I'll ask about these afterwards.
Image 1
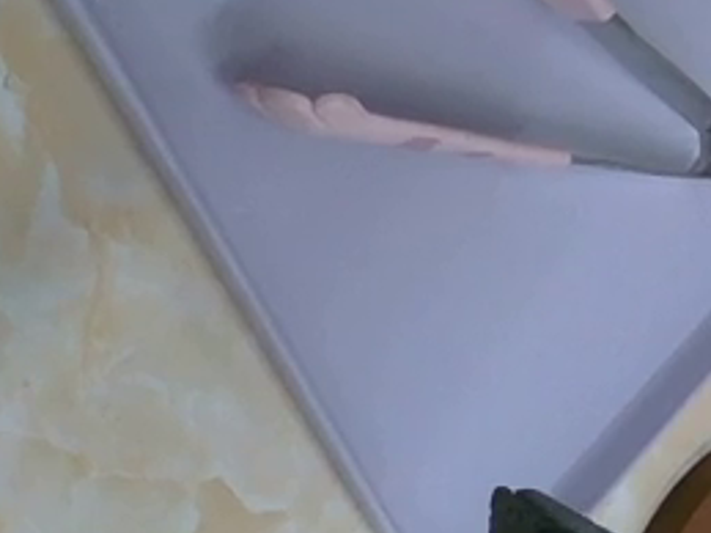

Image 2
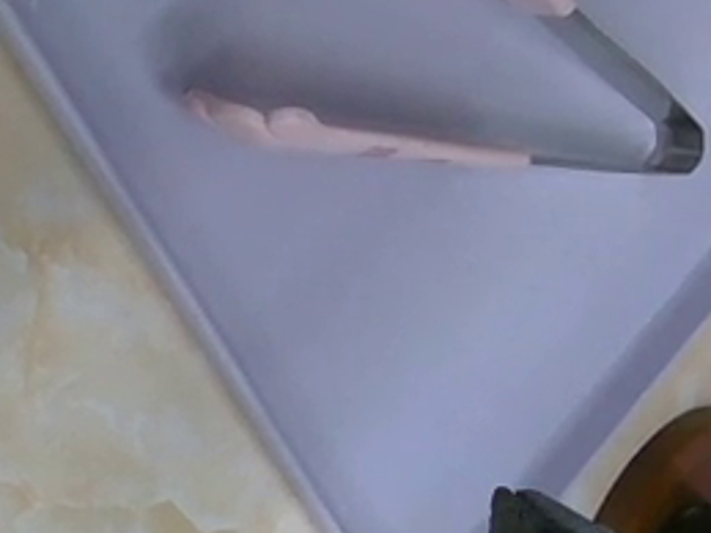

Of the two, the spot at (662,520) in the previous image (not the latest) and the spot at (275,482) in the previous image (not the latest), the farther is the spot at (662,520) in the previous image (not the latest).
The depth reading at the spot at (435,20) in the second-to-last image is 295 millimeters.
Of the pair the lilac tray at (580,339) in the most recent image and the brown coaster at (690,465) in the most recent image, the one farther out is the brown coaster.
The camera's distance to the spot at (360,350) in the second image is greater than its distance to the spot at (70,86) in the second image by 78 millimeters.
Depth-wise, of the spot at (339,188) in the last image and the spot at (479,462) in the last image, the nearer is the spot at (339,188) in the last image.
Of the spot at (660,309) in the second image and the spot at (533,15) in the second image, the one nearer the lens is the spot at (533,15) in the second image.
